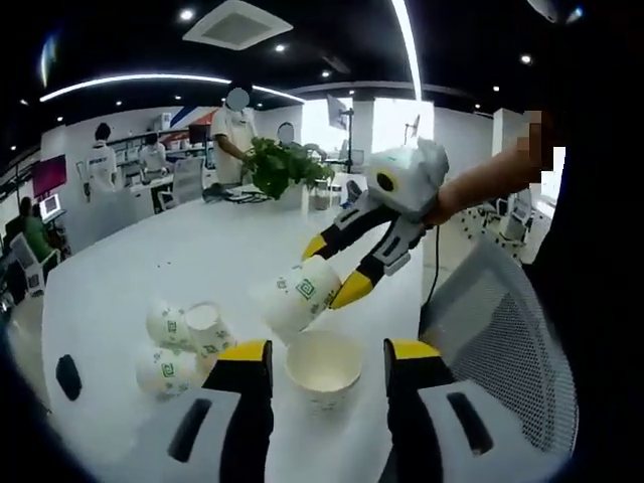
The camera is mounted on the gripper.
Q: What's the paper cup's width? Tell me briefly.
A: roughly 5.3 cm
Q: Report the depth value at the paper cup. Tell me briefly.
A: Looks like 19.0 cm.
